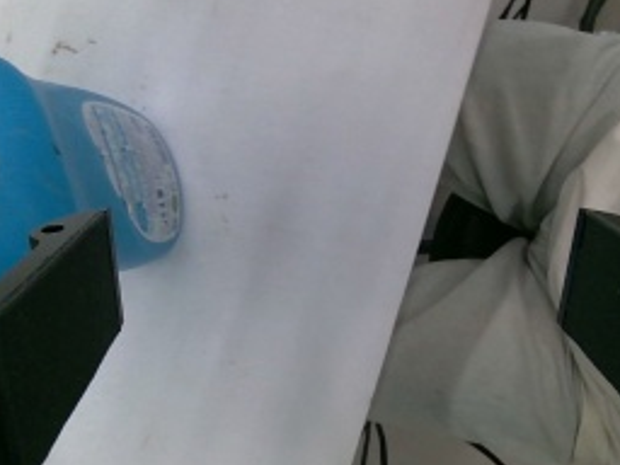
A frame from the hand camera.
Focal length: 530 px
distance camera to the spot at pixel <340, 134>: 31.7 centimetres.
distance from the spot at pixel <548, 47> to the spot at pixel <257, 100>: 26.3 centimetres.
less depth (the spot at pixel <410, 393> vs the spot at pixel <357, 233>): The spot at pixel <357, 233>.
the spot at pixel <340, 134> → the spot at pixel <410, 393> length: 25.4 centimetres.
